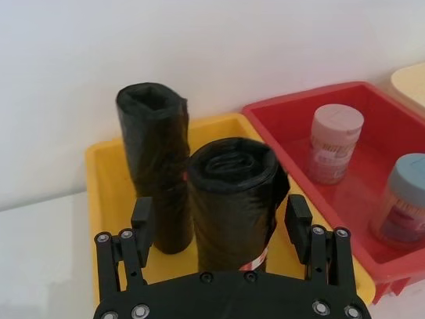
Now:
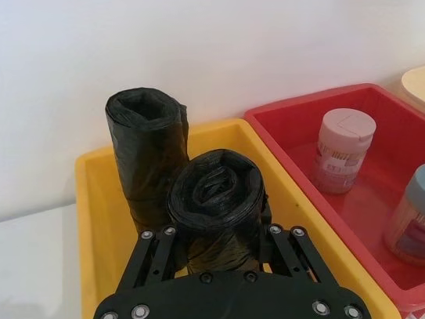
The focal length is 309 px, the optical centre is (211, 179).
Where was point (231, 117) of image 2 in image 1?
[229, 112]
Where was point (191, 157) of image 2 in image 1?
[193, 147]
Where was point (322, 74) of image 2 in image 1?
[315, 72]
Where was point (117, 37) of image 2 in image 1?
[124, 36]
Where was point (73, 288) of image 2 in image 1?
[82, 267]
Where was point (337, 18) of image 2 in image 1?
[329, 20]
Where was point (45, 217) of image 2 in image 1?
[55, 204]
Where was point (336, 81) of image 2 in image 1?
[329, 79]
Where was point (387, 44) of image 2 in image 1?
[377, 44]
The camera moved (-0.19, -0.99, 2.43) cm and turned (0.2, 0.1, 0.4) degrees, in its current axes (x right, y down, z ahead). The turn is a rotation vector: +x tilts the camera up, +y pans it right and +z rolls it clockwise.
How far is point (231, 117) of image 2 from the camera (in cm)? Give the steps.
Same point in image 1: (229, 112)
Lens distortion: small
Corrected for the turn = (229, 112) rotated by (-0.2, -0.1, -0.4) degrees = (228, 113)
Shift in y = 113 - 117 = -4 px, too small to triangulate
Estimated depth: about 35.4 cm
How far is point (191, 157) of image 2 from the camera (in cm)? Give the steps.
Same point in image 1: (193, 147)
Lens distortion: small
Corrected for the turn = (193, 147) rotated by (-0.2, -0.1, -0.4) degrees = (192, 148)
Shift in y = 148 - 157 = -9 px, too small to triangulate
Estimated depth: about 34.5 cm
